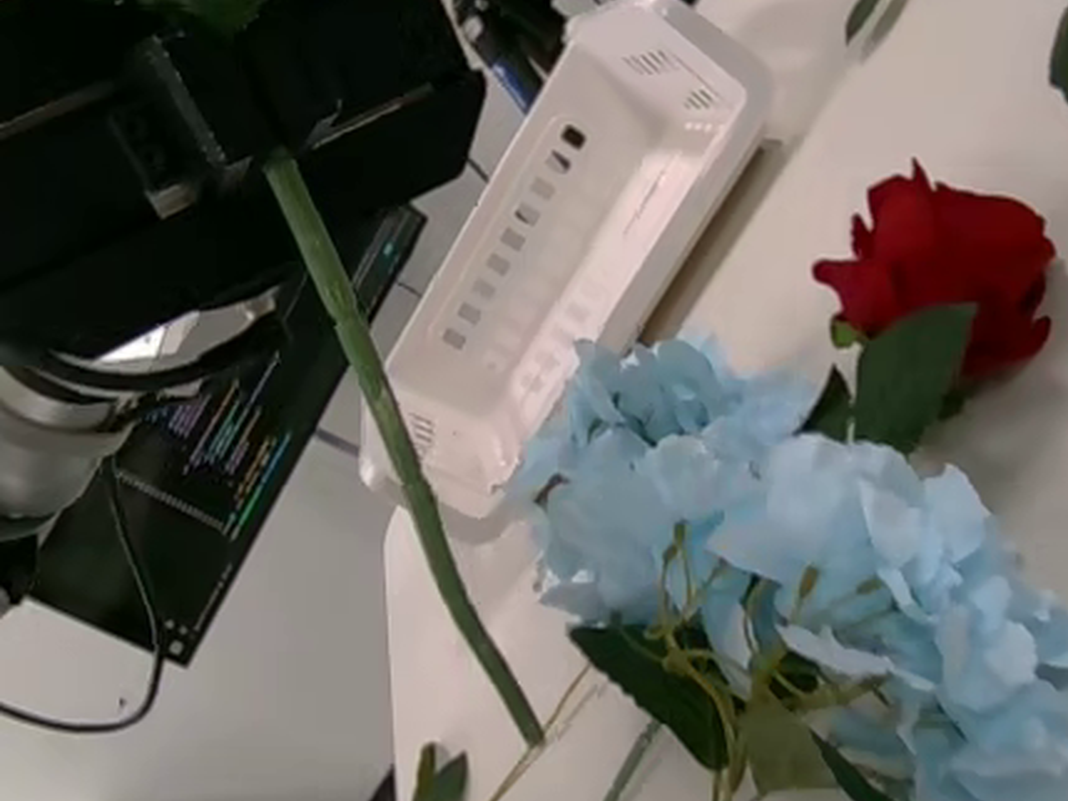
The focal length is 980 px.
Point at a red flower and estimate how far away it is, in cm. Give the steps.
Position in the image: (914, 245)
Edge pixels: (852, 232), (1036, 308)
Size in the image = √((1036 - 852)² + (308 - 232)²) = 199 px
Real size ≈ 6.8 cm
Depth = focal length × real size / size in the image = 980 × 6.8 / 199 = 33.5 cm
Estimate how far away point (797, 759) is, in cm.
26.9
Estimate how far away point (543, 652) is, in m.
0.573
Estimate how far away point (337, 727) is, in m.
2.833
